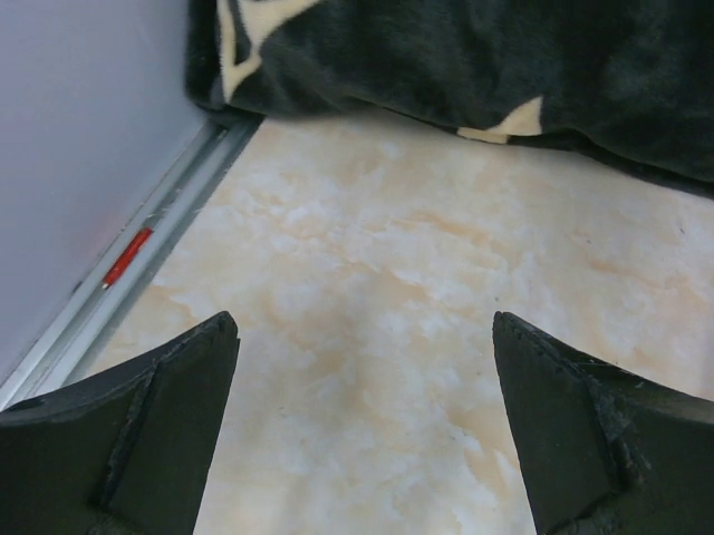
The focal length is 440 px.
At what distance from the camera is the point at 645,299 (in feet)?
0.865

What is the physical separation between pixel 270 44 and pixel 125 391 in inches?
8.61

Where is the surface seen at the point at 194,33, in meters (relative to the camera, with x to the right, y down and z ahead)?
(-0.110, -0.154, 0.283)

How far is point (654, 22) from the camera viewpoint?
198 mm

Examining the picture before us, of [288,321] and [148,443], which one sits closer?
[148,443]

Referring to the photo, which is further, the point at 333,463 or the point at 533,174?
the point at 533,174

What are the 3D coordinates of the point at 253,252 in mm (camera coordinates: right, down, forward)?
(-65, -9, 261)

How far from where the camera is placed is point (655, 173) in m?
0.292

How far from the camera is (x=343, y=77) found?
250 mm

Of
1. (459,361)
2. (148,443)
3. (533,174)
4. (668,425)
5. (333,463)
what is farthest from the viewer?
(533,174)

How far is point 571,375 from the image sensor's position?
0.301 feet

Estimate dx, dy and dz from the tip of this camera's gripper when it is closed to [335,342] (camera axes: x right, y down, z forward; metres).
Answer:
(-0.016, 0.022, 0.093)

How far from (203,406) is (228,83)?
0.744 feet

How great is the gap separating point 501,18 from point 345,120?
0.126 metres

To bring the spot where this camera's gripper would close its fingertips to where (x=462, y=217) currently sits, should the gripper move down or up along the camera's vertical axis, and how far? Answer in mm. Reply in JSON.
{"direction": "up", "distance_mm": 51}

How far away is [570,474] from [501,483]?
14.3cm

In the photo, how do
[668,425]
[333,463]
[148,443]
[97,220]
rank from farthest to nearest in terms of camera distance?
[97,220], [333,463], [148,443], [668,425]

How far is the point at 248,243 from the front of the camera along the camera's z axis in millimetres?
263

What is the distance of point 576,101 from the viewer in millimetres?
234

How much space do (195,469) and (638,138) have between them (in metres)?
0.282

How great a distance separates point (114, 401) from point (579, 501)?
93 millimetres

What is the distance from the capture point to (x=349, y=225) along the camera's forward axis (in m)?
0.273

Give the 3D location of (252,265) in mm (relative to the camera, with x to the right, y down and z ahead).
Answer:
(-65, -1, 258)

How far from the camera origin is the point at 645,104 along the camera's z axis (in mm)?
230

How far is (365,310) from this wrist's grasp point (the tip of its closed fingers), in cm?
10.2

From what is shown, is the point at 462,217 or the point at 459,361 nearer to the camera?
the point at 459,361

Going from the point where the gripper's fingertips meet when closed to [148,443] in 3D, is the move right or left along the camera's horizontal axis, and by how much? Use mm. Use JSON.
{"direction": "left", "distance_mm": 45}
